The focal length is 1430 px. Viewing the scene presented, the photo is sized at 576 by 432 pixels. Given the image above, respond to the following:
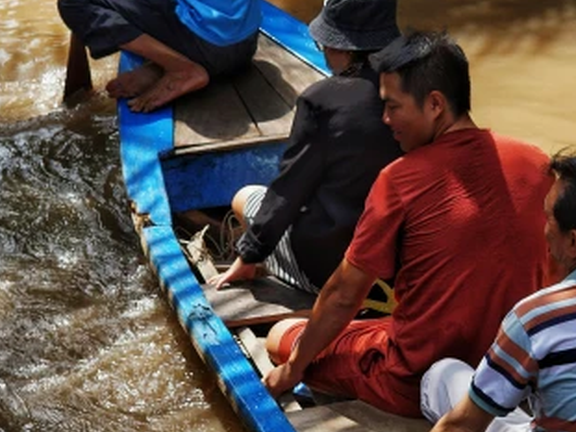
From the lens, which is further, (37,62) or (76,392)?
(37,62)

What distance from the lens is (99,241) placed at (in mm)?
6014

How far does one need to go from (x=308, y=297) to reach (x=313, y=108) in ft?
2.97

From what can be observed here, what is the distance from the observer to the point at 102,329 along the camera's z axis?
5492 mm

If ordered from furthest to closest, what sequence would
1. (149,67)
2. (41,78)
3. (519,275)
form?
1. (41,78)
2. (149,67)
3. (519,275)

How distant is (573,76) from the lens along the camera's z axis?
6.97 metres

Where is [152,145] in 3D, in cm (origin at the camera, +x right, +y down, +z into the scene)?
(-54, -28, 572)

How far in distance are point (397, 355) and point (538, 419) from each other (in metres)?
0.81

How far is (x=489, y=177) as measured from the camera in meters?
3.74

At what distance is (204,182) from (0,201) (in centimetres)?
110

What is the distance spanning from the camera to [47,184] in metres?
6.43

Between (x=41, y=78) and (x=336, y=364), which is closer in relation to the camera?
(x=336, y=364)

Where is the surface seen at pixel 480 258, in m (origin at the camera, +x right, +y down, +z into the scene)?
(0.51, 0.11, 3.78)

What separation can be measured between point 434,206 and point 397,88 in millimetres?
326

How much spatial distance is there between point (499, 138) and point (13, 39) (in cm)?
451

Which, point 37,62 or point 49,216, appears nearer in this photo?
point 49,216

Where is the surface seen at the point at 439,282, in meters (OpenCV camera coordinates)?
(0.41, 0.18, 3.84)

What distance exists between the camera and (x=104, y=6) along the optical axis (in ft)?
19.8

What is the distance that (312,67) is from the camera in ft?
20.7

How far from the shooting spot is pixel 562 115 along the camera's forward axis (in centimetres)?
664

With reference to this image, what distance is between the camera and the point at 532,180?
3.80 m

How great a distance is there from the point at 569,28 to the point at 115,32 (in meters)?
2.59

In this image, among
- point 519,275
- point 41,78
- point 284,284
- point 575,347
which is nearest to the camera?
point 575,347
